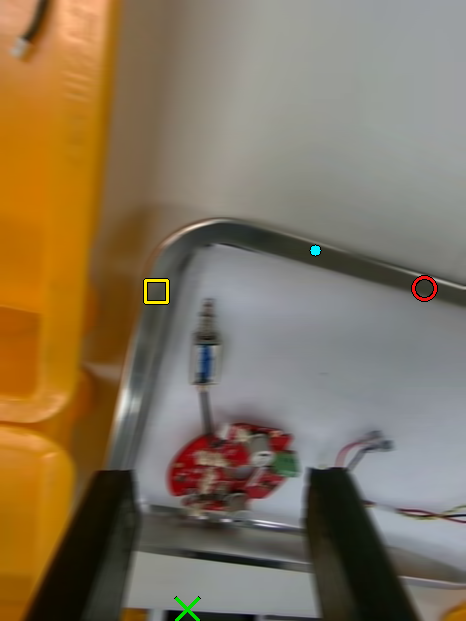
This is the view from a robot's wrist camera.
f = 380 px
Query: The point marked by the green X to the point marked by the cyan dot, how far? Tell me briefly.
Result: It's about 39.0 centimetres.
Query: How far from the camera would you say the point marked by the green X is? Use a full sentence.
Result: The camera is 37.5 centimetres from the point marked by the green X.
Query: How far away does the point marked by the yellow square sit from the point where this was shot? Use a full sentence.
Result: The camera is 19.1 centimetres from the point marked by the yellow square.
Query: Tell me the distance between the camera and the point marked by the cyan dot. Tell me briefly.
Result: Estimated at 18.7 centimetres.
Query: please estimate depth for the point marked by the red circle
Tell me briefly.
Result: It's roughly 20.1 centimetres from the lens.
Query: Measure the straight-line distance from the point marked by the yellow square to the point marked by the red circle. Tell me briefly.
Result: ~14.0 centimetres
